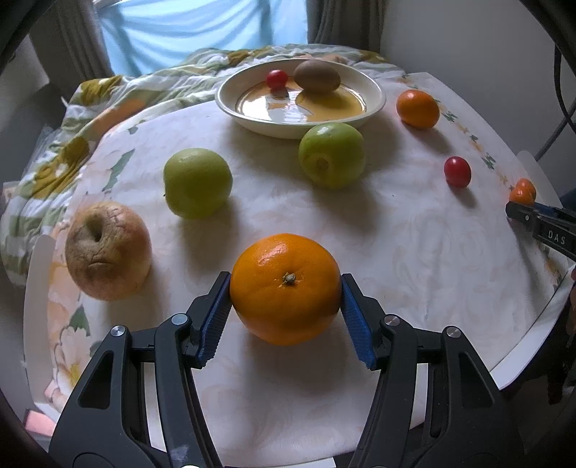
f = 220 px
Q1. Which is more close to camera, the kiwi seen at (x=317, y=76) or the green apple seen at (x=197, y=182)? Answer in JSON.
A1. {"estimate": "green apple"}

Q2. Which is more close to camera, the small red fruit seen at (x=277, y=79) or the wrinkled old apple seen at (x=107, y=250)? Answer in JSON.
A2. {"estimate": "wrinkled old apple"}

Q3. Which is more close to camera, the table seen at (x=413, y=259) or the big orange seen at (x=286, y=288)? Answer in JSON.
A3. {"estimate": "big orange"}

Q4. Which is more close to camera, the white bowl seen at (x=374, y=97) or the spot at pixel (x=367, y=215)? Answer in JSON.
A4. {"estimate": "spot at pixel (x=367, y=215)"}

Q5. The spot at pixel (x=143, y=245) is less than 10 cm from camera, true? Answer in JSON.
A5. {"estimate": false}

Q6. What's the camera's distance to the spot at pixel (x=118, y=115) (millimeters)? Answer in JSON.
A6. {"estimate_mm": 578}

